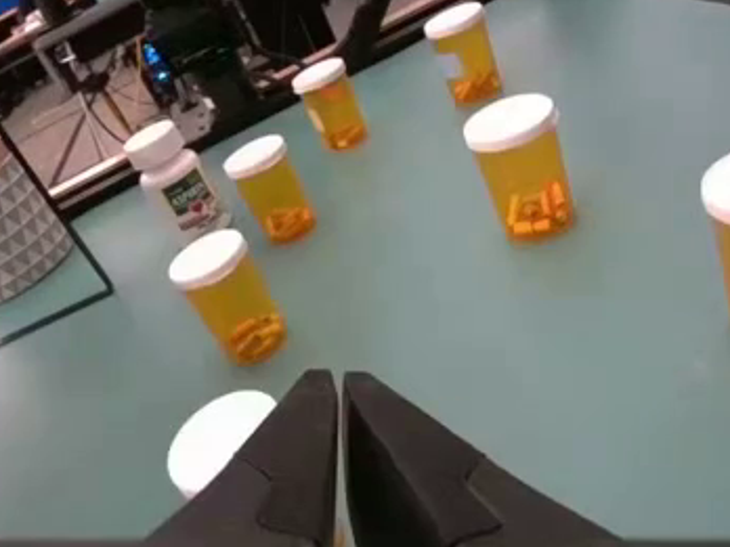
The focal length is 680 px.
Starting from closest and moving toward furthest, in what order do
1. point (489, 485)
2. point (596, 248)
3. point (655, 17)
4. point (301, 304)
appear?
point (489, 485) → point (596, 248) → point (301, 304) → point (655, 17)

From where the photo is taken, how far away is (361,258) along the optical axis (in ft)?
1.161

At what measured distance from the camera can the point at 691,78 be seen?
35.7 cm

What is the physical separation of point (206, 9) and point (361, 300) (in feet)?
1.480

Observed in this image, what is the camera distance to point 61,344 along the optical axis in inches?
16.12

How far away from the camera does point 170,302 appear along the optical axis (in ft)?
1.306

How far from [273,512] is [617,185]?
0.292 m

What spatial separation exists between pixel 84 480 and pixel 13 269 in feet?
0.969

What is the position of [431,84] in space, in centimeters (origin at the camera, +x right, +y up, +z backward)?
(4.3, 12.9, -47.4)

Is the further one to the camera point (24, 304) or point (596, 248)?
point (24, 304)

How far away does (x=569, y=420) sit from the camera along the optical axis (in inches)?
9.40

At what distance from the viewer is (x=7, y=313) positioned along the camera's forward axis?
19.44 inches

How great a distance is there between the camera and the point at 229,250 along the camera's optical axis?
316mm

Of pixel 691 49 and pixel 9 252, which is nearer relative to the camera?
pixel 691 49

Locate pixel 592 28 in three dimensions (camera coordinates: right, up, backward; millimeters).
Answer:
(138, 152, -441)

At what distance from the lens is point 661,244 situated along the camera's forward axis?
0.929 ft

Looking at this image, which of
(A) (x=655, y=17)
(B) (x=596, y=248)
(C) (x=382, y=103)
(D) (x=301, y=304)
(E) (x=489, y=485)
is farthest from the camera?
(C) (x=382, y=103)

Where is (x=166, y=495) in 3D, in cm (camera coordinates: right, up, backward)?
(-8.5, -9.5, -28.0)

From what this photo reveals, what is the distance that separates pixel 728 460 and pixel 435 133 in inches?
10.23

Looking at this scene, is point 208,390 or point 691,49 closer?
point 208,390

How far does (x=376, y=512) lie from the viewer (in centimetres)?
8.0

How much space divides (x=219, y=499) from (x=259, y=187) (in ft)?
1.115

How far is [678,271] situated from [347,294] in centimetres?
14.2
